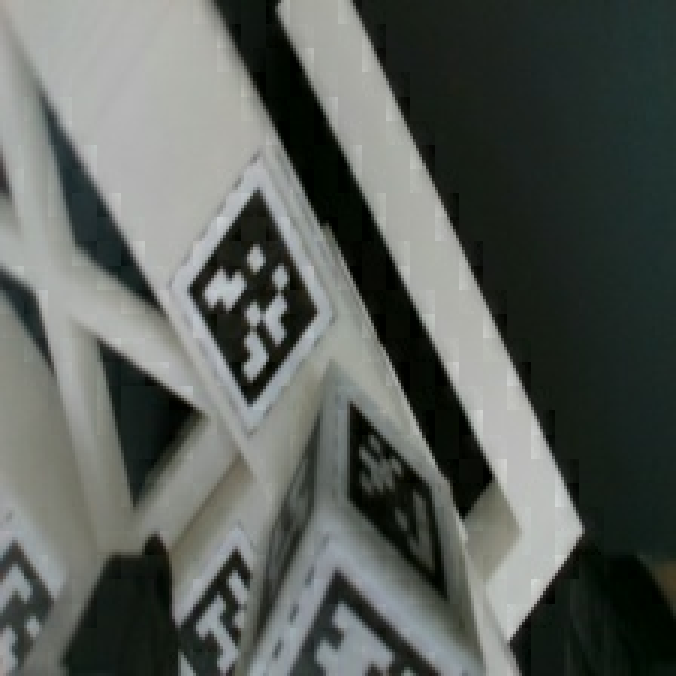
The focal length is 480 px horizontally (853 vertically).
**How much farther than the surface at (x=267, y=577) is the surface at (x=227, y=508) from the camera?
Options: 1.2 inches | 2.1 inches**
1.2 inches

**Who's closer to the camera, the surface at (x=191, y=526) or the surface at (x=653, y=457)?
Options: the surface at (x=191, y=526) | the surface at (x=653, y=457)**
the surface at (x=191, y=526)

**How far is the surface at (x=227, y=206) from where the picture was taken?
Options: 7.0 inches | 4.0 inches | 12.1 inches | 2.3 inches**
4.0 inches

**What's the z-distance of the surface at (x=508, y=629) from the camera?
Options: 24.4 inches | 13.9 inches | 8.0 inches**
8.0 inches

